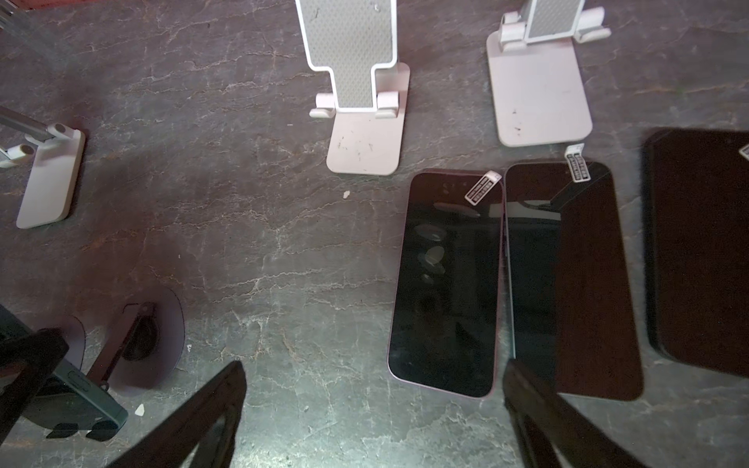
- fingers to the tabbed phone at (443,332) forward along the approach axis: 7.2 centimetres
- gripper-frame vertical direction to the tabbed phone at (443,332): down
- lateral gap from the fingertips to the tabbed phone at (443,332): 5.0 centimetres right
